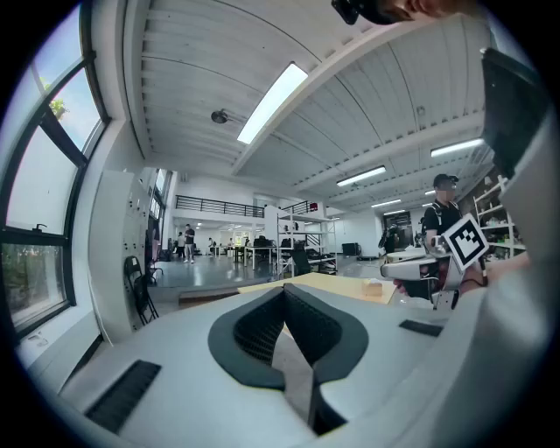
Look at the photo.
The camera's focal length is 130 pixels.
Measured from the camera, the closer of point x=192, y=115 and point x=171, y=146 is point x=192, y=115.
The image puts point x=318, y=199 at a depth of 4.37 meters.
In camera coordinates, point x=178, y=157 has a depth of 2.04 meters.
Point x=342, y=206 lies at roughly 4.92 meters from the camera.
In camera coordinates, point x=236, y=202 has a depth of 5.00 meters.
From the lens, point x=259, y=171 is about 2.96 meters away.
